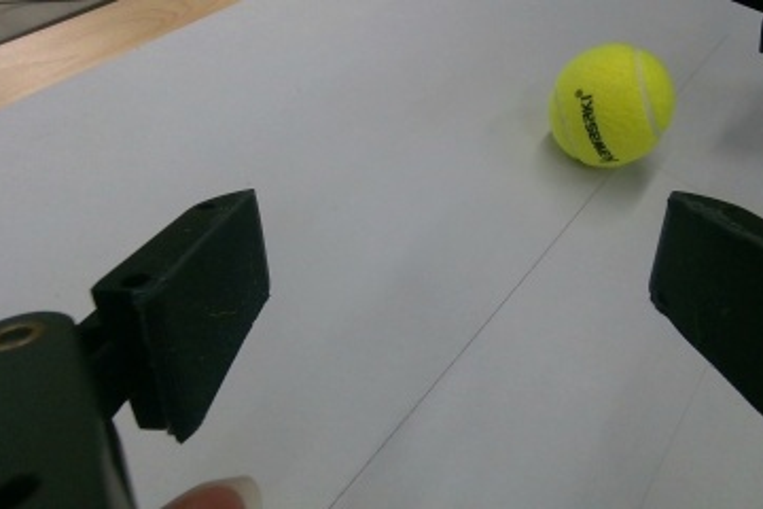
<question>Estimate the ball's real width, not how big it looks in the image. Round it.</question>
<answer>Around 6 centimetres, I'd say.</answer>
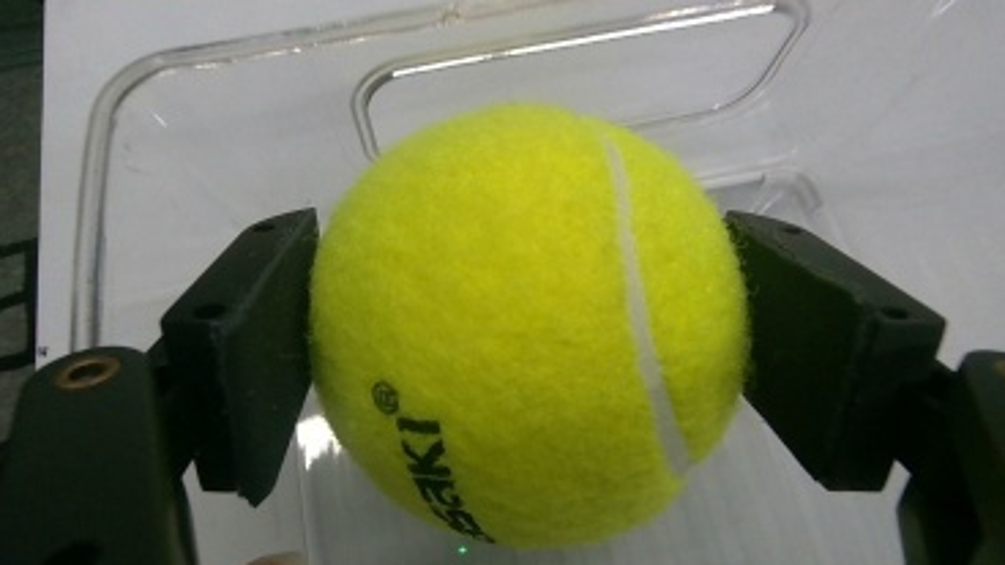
<question>Estimate the yellow tennis ball's real width, not how big it looks in the image. Round it.</question>
<answer>Around 6 centimetres, I'd say.</answer>
